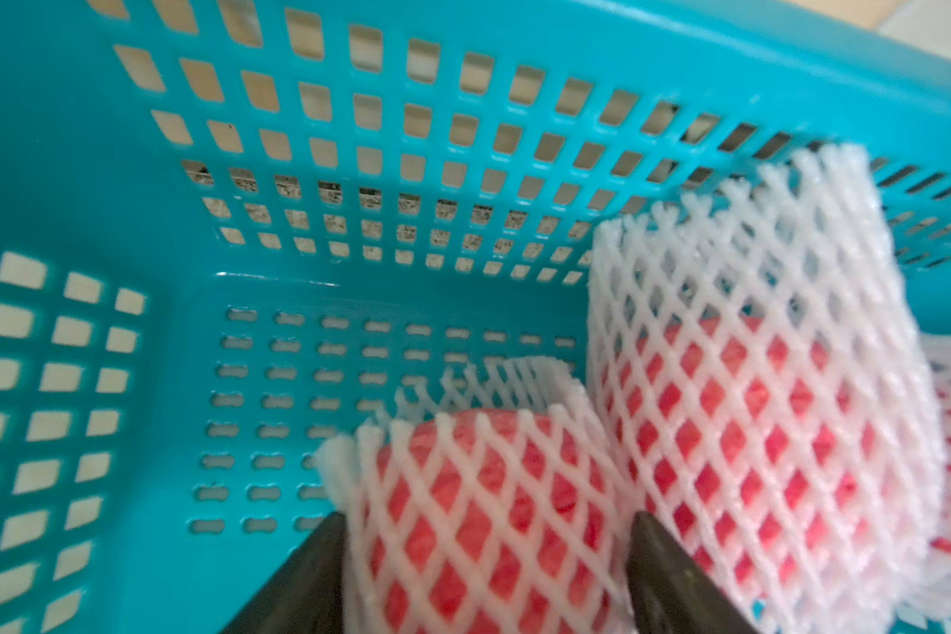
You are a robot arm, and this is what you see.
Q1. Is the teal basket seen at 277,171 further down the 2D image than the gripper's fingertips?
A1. no

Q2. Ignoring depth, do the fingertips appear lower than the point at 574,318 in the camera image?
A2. yes

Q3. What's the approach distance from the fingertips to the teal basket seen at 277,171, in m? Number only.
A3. 0.043

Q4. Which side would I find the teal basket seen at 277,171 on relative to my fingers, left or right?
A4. left

